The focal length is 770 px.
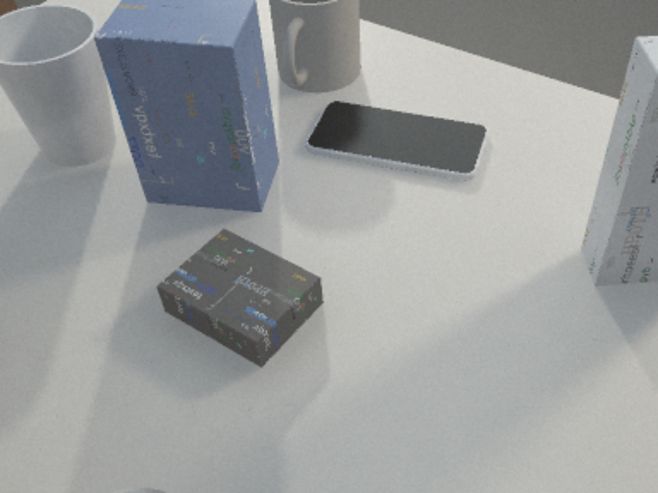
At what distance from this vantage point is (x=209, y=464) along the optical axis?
474 millimetres

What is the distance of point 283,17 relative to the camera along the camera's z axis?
70.3 cm

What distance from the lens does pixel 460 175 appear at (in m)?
0.640

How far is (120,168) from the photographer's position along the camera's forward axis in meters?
0.682

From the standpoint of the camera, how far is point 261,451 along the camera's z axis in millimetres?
478

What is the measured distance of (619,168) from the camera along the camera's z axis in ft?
1.610

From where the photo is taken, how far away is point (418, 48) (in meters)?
0.792
